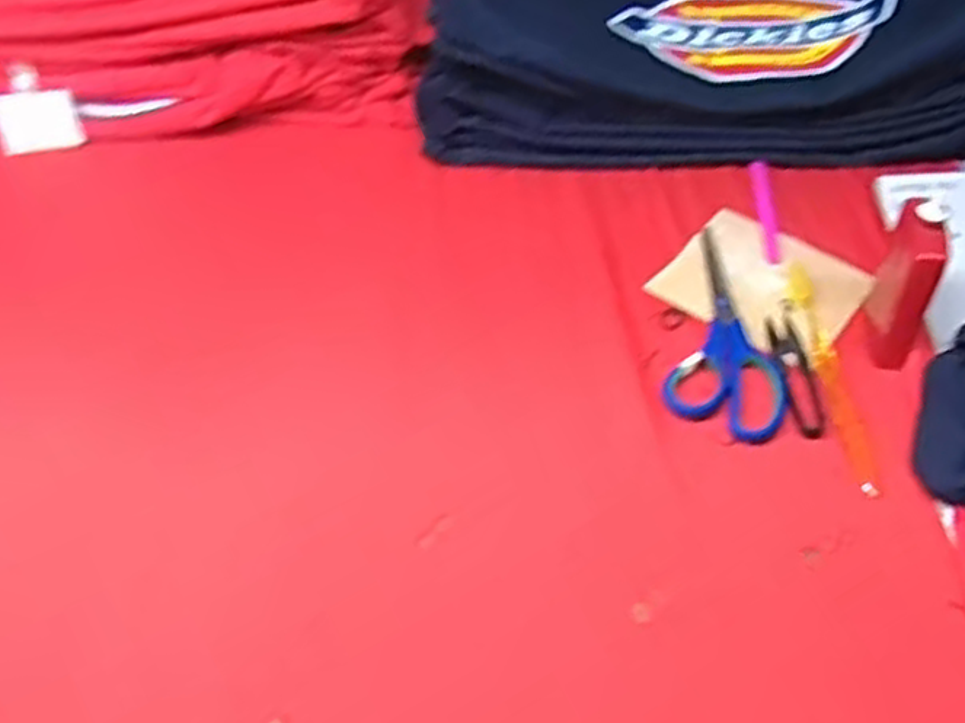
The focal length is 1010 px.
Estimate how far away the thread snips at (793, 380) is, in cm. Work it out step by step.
Edge pixels: (771, 320), (813, 440)
Real size ≈ 8.2 cm
Size in the image = √((813 - 771)² + (440 - 320)²) = 127 px
Depth = focal length · real size / size in the image = 1010 · 8.2 / 127 = 65.2 cm
